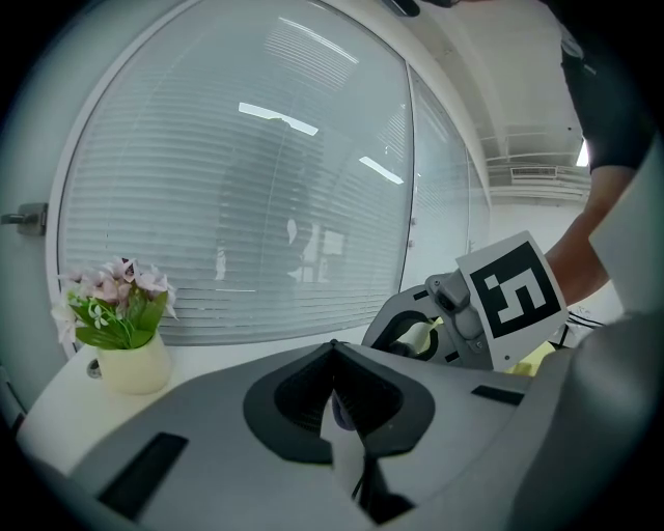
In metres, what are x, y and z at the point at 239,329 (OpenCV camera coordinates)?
(-0.219, 0.146, 0.326)

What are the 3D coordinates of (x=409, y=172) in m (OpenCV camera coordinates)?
(0.326, -0.401, 0.565)

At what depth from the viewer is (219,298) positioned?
0.297 m

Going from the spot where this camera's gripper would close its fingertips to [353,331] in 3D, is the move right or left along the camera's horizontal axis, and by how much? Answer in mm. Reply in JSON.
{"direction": "right", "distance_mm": 63}

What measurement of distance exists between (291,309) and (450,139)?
1.570 metres

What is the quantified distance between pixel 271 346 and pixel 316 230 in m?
0.306

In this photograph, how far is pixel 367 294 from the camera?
53.5 cm

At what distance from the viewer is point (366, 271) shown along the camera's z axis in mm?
515

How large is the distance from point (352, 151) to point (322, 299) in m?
0.453

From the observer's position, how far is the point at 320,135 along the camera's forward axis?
352mm

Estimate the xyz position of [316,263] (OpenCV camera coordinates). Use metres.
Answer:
(-0.040, -0.010, 0.414)

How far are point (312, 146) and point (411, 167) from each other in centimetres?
46.5

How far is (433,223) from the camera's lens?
712 millimetres

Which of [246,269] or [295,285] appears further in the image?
[295,285]

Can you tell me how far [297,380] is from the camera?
6.6 cm

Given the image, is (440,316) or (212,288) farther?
(212,288)

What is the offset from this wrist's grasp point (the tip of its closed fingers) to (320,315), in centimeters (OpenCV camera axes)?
(-4.2, 8.7, 33.3)

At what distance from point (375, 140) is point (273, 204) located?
16.97 inches

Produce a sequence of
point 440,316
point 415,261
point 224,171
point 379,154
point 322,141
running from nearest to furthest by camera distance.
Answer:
point 440,316 → point 224,171 → point 322,141 → point 379,154 → point 415,261

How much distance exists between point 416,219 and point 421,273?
10.36 inches

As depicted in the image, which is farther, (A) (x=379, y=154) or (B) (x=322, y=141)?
(A) (x=379, y=154)

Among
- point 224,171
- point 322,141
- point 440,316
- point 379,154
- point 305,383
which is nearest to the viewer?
point 305,383

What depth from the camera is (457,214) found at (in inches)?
36.34

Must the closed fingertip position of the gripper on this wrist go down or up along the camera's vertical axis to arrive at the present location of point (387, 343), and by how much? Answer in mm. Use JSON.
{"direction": "down", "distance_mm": 38}

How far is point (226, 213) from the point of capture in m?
0.280

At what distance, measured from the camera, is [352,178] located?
42.9cm

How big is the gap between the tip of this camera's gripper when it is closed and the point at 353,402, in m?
0.044
